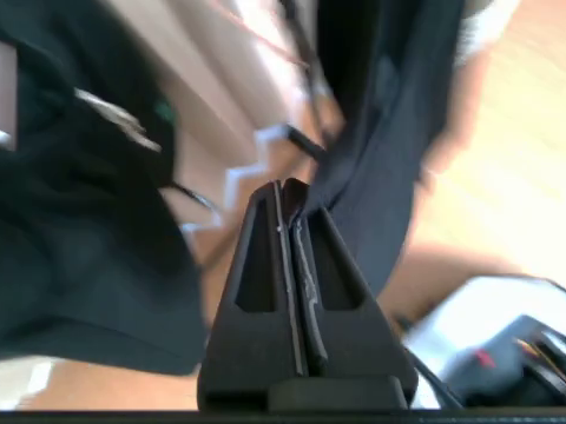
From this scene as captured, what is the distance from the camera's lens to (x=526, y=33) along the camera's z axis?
1.26m

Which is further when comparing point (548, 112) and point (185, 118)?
point (548, 112)

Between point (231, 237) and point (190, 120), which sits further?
point (231, 237)

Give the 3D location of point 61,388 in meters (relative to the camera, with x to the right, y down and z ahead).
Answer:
(-0.812, 0.650, 1.351)

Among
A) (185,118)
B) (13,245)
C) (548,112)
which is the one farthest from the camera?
(548,112)

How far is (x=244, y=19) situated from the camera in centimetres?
81.7

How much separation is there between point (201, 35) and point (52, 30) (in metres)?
0.43

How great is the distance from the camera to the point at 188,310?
2.036 ft

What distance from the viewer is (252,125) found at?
1275 mm

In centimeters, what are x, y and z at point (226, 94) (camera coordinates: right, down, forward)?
(-15.2, -32.2, 104.4)

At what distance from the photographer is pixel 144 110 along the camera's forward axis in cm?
63.6

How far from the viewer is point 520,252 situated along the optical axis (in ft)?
3.69

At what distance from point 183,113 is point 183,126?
69 millimetres

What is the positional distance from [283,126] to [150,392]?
40.70 inches

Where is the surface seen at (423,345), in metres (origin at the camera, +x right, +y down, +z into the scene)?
(0.325, 0.309, 0.908)

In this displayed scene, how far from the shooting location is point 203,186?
1.21 metres

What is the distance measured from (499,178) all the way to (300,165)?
605mm

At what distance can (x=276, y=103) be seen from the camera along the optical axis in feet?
3.96

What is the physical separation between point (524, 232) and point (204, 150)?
3.129 feet

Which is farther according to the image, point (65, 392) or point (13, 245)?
point (65, 392)

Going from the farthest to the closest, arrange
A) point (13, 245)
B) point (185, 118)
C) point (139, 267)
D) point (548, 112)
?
point (548, 112)
point (185, 118)
point (139, 267)
point (13, 245)

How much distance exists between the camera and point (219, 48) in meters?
0.90

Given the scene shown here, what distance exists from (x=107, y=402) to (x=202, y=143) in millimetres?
966
